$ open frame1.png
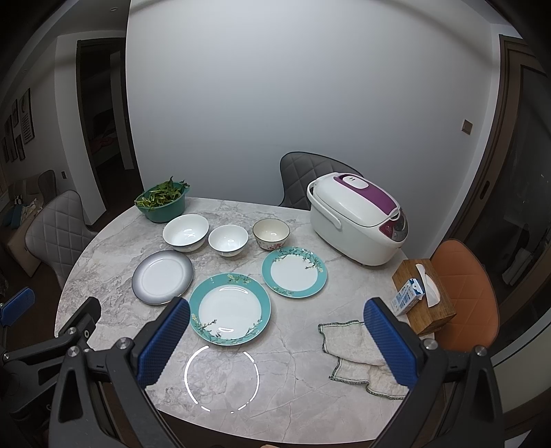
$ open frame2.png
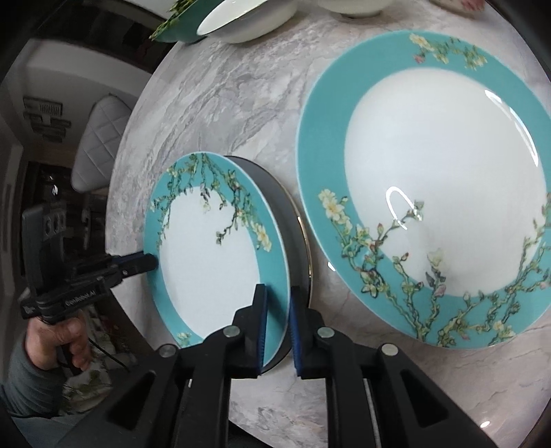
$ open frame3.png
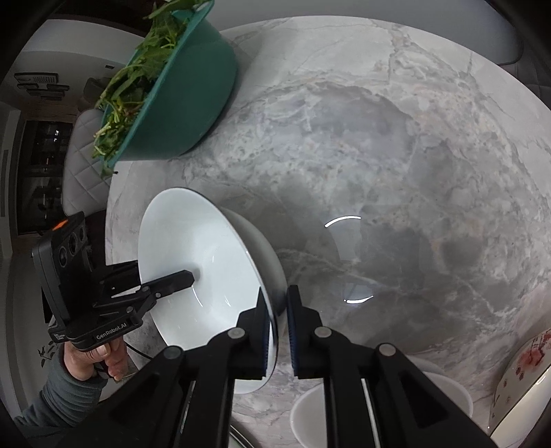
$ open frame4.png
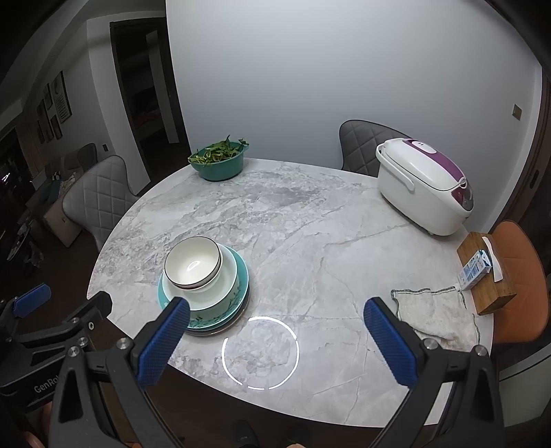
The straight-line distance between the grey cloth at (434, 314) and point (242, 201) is 0.592 metres.
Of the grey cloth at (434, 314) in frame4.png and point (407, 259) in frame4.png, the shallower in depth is the grey cloth at (434, 314) in frame4.png.
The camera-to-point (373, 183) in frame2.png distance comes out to 0.114 metres.
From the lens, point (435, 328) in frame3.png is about 0.103 metres away.
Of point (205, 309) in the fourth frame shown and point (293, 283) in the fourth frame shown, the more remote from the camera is point (293, 283) in the fourth frame shown.
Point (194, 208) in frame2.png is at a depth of 0.173 metres.
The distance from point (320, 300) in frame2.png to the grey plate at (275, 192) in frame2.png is 0.076 metres.
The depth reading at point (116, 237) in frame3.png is 0.341 metres.
